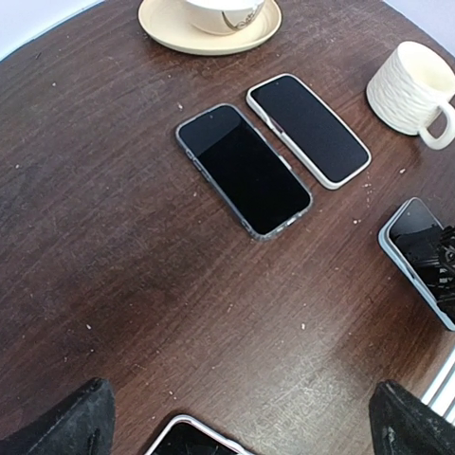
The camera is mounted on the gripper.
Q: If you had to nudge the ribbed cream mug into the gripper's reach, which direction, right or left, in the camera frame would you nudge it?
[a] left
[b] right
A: [a]
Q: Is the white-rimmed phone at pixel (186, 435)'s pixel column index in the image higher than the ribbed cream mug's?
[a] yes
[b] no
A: [b]
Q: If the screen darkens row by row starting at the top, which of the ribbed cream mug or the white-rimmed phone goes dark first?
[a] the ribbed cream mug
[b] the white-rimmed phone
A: [a]
